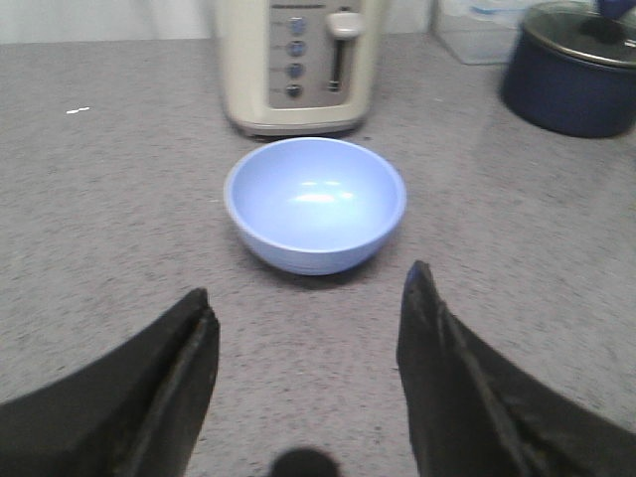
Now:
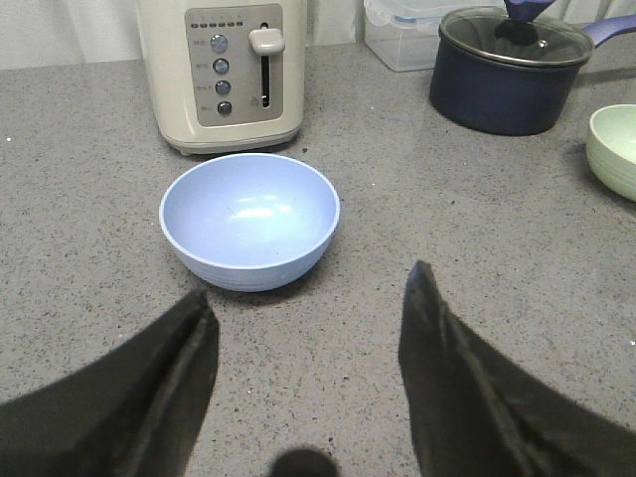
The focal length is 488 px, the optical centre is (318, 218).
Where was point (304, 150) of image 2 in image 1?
[366, 139]
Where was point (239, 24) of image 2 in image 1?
[319, 7]
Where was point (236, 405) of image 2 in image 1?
[286, 385]
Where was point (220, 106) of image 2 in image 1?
[290, 89]
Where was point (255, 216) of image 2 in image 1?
[315, 200]
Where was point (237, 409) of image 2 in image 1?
[286, 389]
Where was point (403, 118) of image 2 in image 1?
[470, 112]
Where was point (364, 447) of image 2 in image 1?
hidden
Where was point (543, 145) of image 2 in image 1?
[616, 150]
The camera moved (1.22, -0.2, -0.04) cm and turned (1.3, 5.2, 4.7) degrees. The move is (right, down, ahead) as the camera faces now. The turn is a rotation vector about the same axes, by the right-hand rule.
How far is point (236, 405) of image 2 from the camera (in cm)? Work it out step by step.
Same point in image 1: (286, 385)
Lens distortion: small
With the camera's turn undone = (286, 385) rotated by (-1.3, -5.2, -4.7) degrees = (255, 403)
Disparity in x = 255 - 236 = 19 px
Pixels from centre = 255 - 318 = -63 px
Depth = (focal length · move right - pixels from centre · move ahead) / disparity = (488 · 1.22 - (-63) · (-0.04)) / 19 = (595.36 - 2.52) / 19 = 592.84 / 19 = 31.2 cm
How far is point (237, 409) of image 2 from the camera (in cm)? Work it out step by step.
Same point in image 1: (286, 389)
Lens distortion: small
With the camera's turn undone = (286, 389) rotated by (-1.3, -5.2, -4.7) degrees = (256, 407)
Disparity in x = 256 - 237 = 19 px
Pixels from centre = 256 - 318 = -62 px
Depth = (focal length · move right - pixels from centre · move ahead) / disparity = (488 · 1.22 - (-62) · (-0.04)) / 19 = (595.36 - 2.48) / 19 = 592.88 / 19 = 31.2 cm
